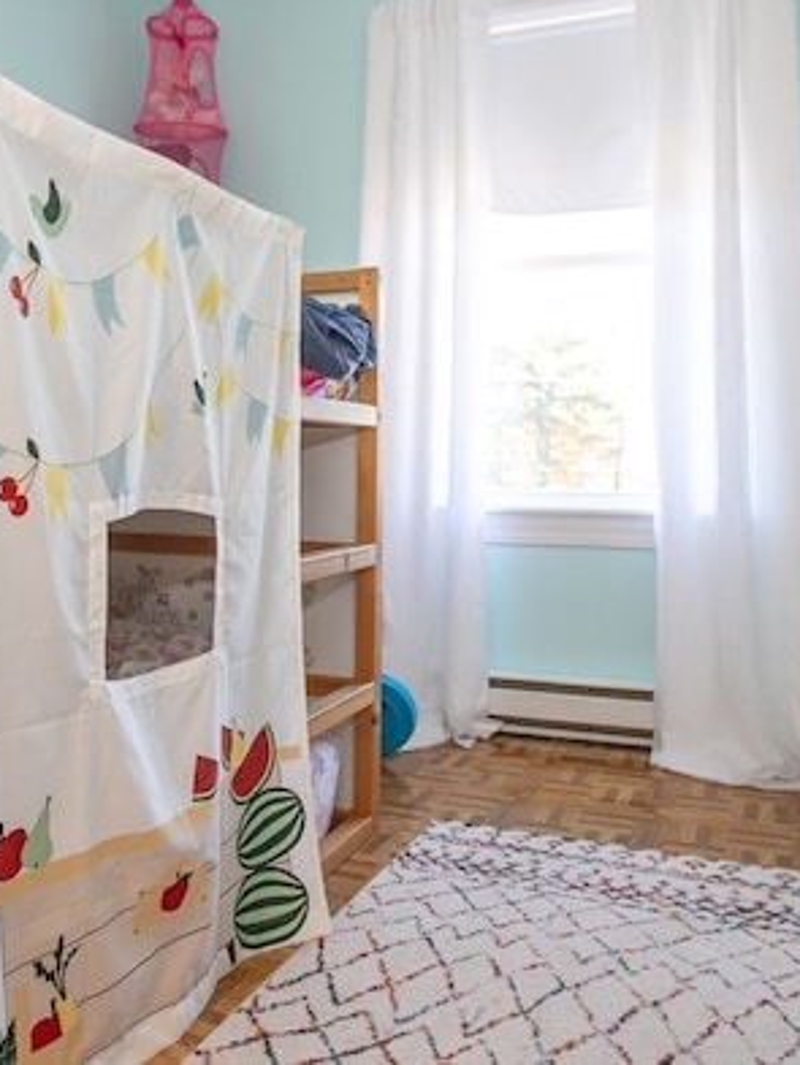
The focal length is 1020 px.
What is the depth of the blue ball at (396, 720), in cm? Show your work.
Opposite edges: (387, 673), (387, 757)
Physical size ≈ 20.6 cm
Apparent size = 757 − 673 = 84 px
Distance = focal length × physical size ÷ apparent size = 1020 × 20.6 ÷ 84 = 250.1 cm
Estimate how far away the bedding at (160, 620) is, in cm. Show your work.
Opposite edges: (143, 563), (143, 674)
Physical size ≈ 21.6 cm
Apparent size = 674 − 563 = 111 px
Distance = focal length × physical size ÷ apparent size = 1020 × 21.6 ÷ 111 = 198.5 cm
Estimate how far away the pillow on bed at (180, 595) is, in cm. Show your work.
Opposite edges: (135, 605), (214, 605)
Physical size ≈ 15.6 cm
Apparent size = 214 − 135 = 79 px
Distance = focal length × physical size ÷ apparent size = 1020 × 15.6 ÷ 79 = 201.4 cm
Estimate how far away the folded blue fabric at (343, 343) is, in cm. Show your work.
Opposite edges: (335, 302), (335, 379)
Physical size ≈ 15.0 cm
Apparent size = 379 − 302 = 77 px
Distance = focal length × physical size ÷ apparent size = 1020 × 15.0 ÷ 77 = 198.7 cm
